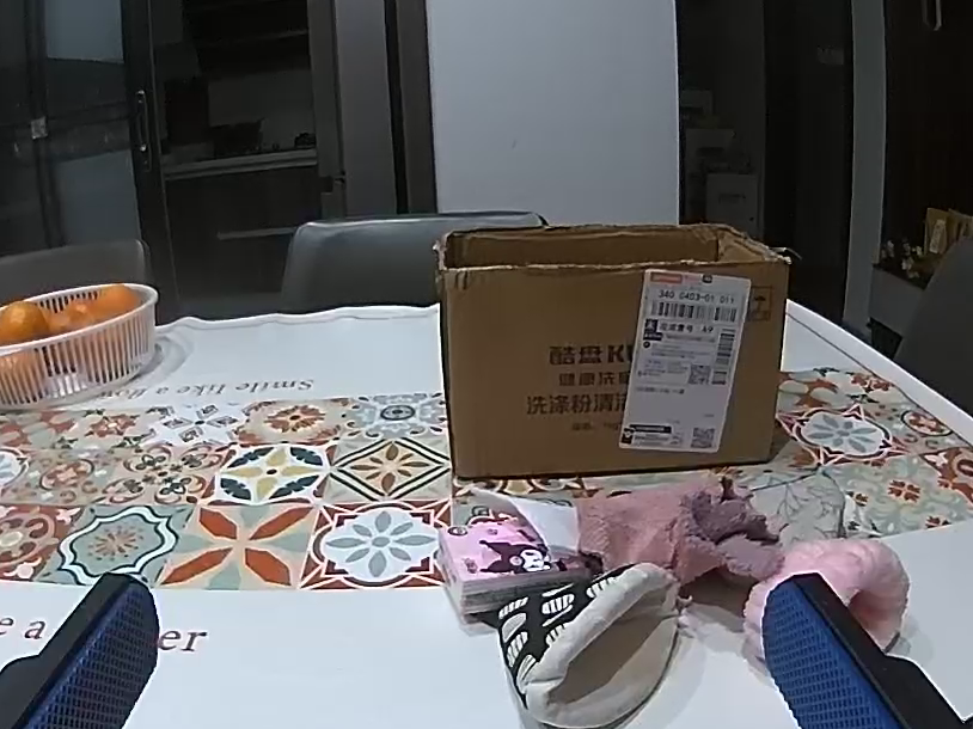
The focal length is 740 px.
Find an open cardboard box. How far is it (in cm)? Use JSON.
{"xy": [607, 354], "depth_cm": 47.2}
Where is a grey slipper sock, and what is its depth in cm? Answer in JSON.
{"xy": [595, 659], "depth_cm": 30.2}
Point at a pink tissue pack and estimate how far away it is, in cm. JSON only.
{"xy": [512, 569], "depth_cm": 36.4}
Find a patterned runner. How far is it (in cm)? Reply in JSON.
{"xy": [51, 503], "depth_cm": 49.6}
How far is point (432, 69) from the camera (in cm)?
159.6
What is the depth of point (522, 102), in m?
1.623
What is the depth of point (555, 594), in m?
0.341
